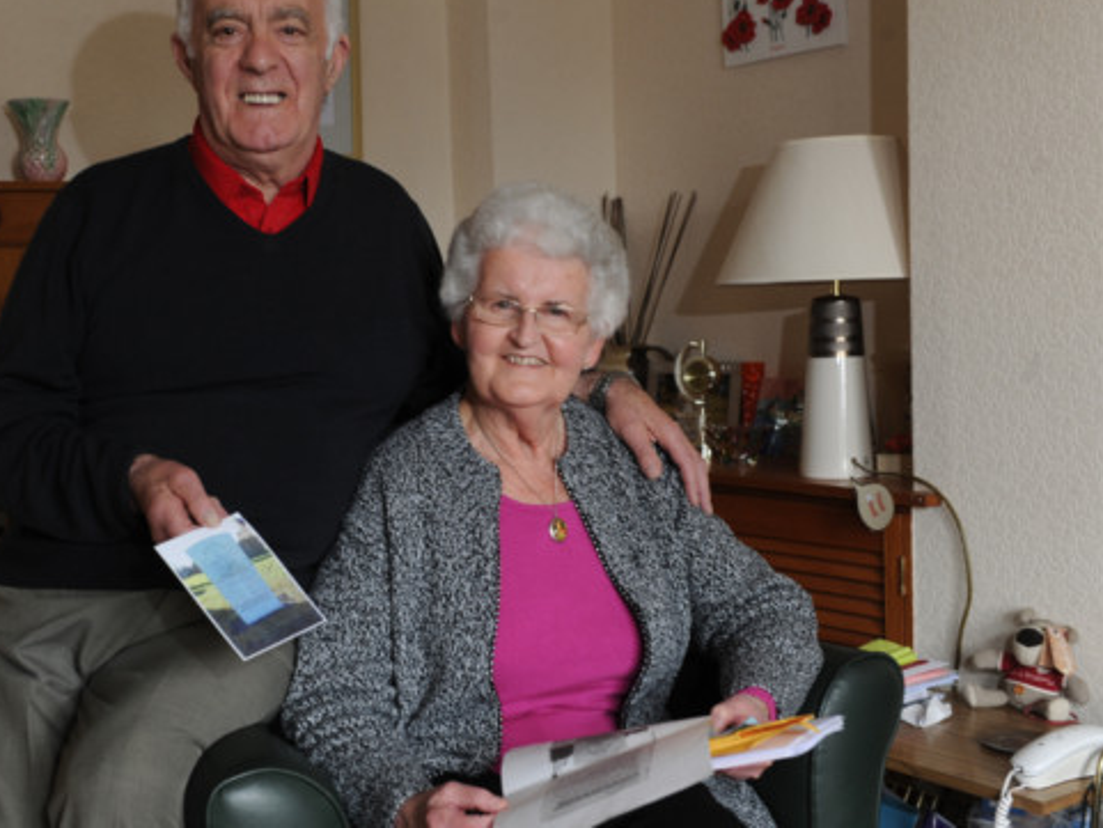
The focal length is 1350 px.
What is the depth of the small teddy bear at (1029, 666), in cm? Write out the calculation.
Edge pixels: (955, 686), (1087, 686)
Actual size ≈ 22.4 cm
Size in the image = 1087 − 955 = 132 px
Depth = focal length × actual size ÷ size in the image = 1350 × 22.4 ÷ 132 = 229.1 cm
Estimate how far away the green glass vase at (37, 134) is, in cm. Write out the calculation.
Edge pixels: (37, 96), (37, 182)
Actual size ≈ 17.9 cm
Size in the image = 182 − 96 = 86 px
Depth = focal length × actual size ÷ size in the image = 1350 × 17.9 ÷ 86 = 281.0 cm
